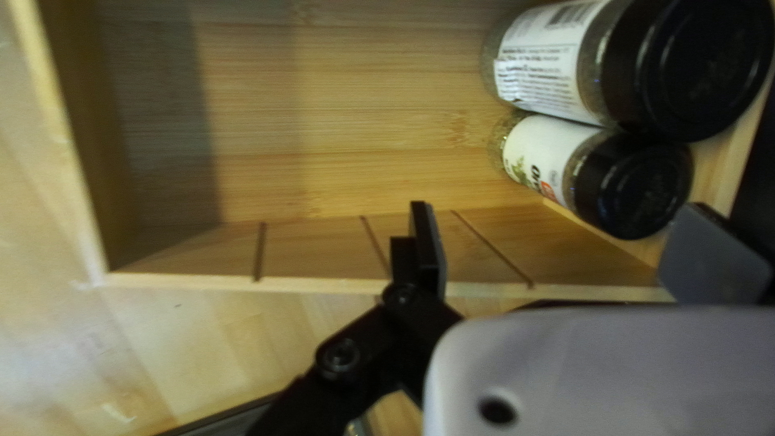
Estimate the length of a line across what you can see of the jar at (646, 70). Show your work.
Physical span ≈ 12.5 cm
Edge pixels: (481, 70), (767, 70)
Span in pixels = 767 - 481 = 286 px
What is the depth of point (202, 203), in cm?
24.6
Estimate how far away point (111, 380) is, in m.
0.284
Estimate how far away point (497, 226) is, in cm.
25.5
